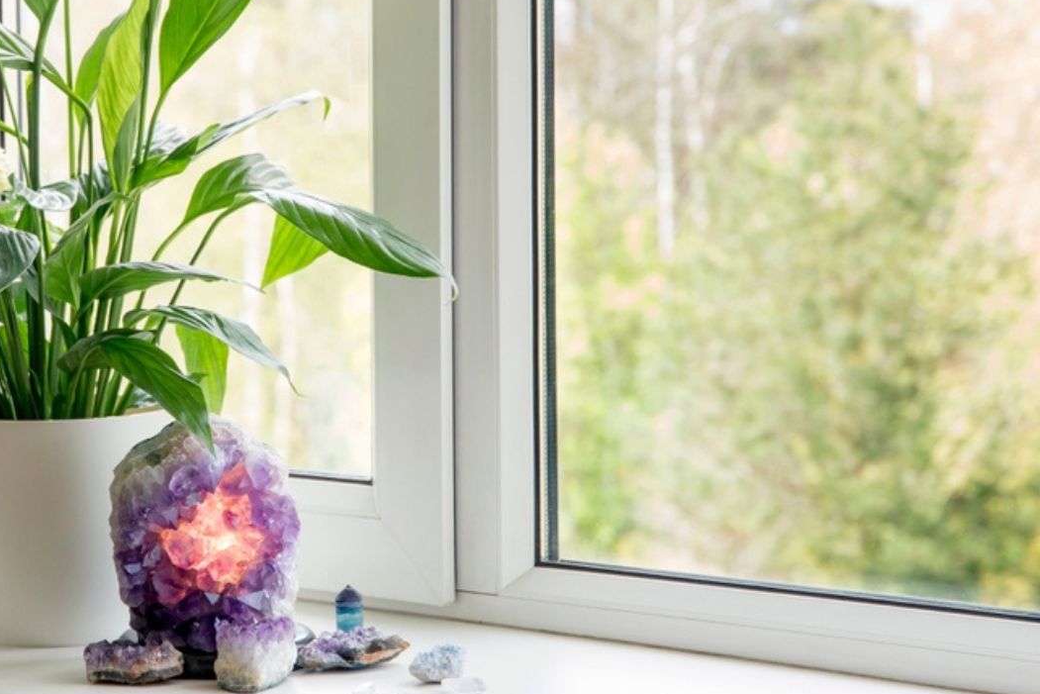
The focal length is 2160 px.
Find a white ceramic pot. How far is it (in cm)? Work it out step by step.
Location: (35, 525)
Opposite edges: (32, 424), (39, 645)
Size in the image = √((39 − 32)² + (645 − 424)²) = 221 px
Real size ≈ 13.5 cm
Distance = focal length × real size / size in the image = 2160 × 13.5 / 221 = 131.9 cm
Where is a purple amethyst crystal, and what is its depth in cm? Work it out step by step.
Location: (203, 535)
Opposite edges: (206, 651), (211, 419)
Size in the image = √((211 − 206)² + (651 − 419)²) = 232 px
Real size ≈ 13.7 cm
Distance = focal length × real size / size in the image = 2160 × 13.7 / 232 = 127.6 cm
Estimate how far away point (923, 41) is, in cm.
134.8
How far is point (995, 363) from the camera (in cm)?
132.9
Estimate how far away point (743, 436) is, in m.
1.425
